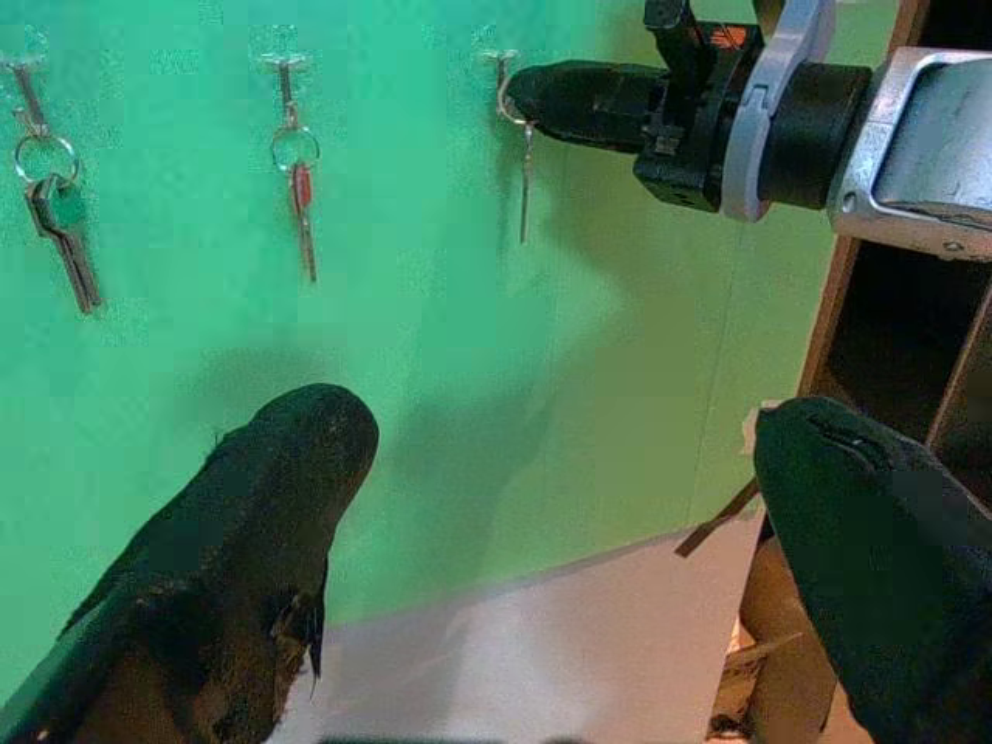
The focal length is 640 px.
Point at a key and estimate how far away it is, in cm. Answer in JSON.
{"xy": [53, 200], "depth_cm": 21.6}
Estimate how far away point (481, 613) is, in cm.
42.5
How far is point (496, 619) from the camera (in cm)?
43.5
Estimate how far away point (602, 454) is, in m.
0.40
